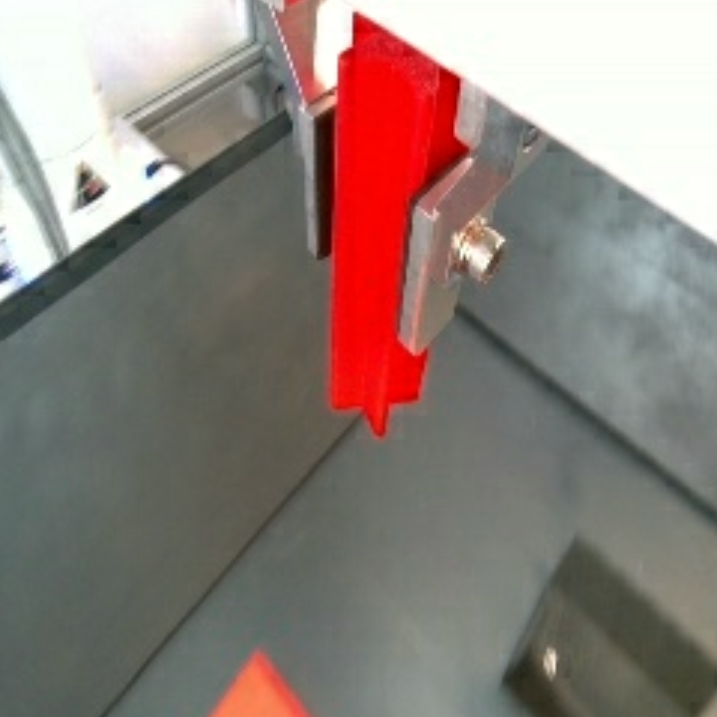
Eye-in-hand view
> Please determine how far apart point (174, 584) and point (368, 171) are.
A: 33.5 centimetres
B: 57.3 centimetres
A
> Please determine how far apart point (237, 180) and point (551, 428) are.
A: 64.8 centimetres
B: 118.9 centimetres
C: 35.3 centimetres
D: 218.1 centimetres
C
> Please determine how far apart point (204, 389) and point (123, 321) are.
A: 28.4 centimetres
B: 14.5 centimetres
C: 55.9 centimetres
D: 7.4 centimetres
D
